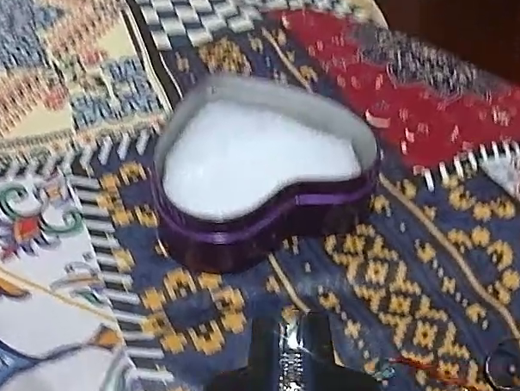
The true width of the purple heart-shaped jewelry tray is 9.3 cm.
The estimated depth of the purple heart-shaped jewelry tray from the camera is 21.4 cm.
